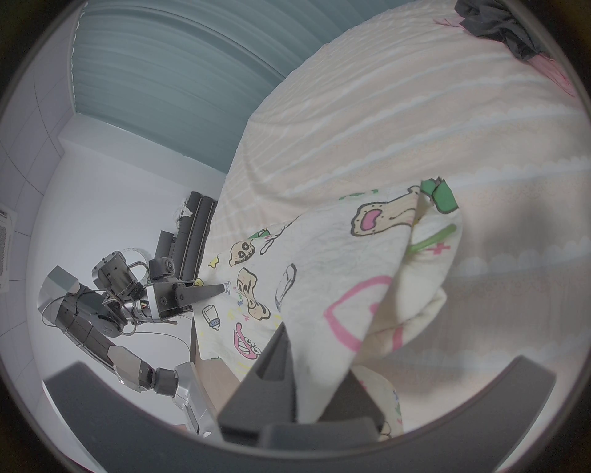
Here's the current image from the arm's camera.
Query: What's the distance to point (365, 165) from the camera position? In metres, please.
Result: 0.194 metres
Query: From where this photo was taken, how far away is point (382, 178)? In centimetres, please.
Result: 17.0 centimetres
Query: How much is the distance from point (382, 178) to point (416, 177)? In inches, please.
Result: 1.6 inches
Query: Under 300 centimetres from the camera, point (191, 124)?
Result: yes
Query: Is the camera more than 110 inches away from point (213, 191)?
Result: no
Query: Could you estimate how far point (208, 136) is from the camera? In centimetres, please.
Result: 155.7 centimetres
